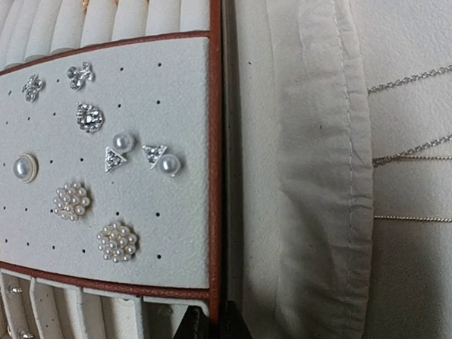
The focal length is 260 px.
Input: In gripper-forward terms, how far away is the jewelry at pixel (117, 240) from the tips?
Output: 0.005 metres
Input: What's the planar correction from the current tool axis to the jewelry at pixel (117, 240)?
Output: left 0.033 metres / up 0.032 metres
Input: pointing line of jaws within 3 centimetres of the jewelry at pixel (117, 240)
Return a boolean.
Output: false
